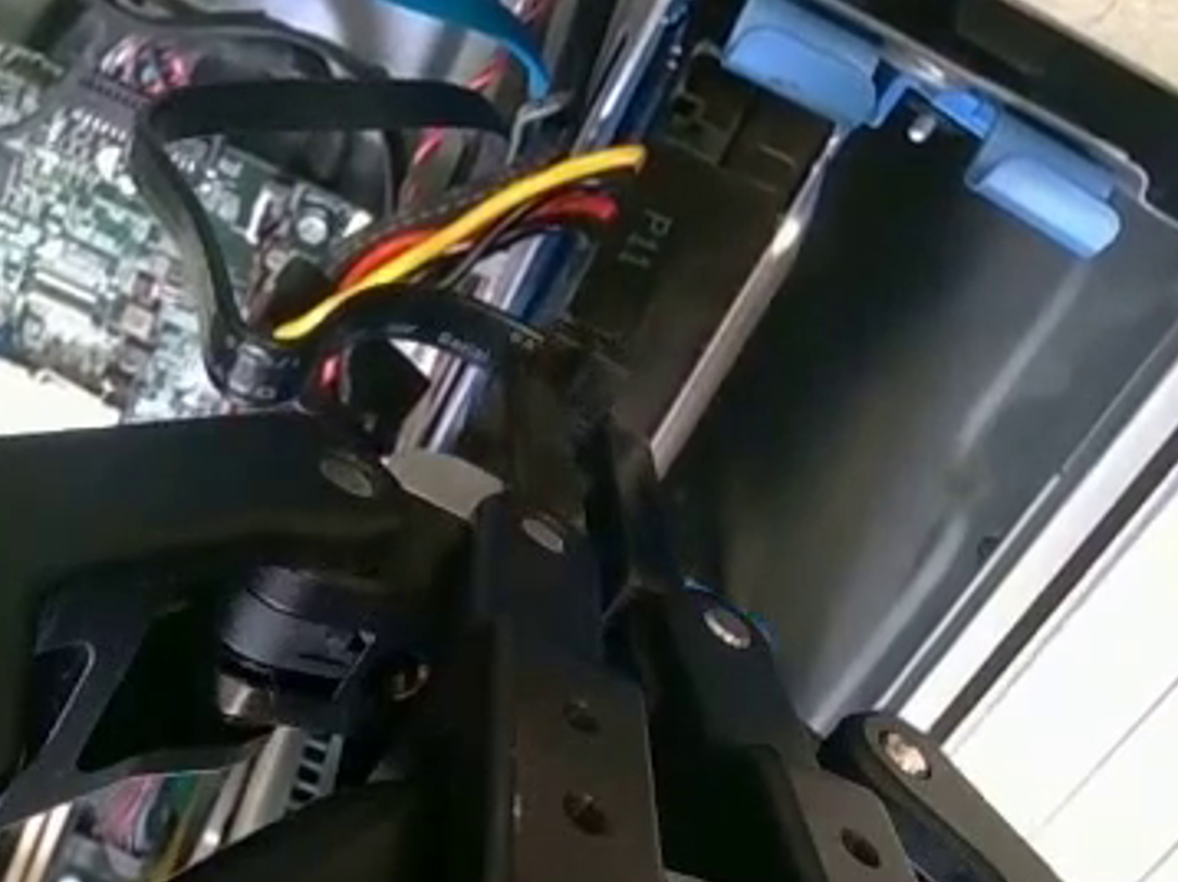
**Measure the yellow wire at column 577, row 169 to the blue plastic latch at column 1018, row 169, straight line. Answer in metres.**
0.049

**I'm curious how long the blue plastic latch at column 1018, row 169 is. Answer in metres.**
0.018

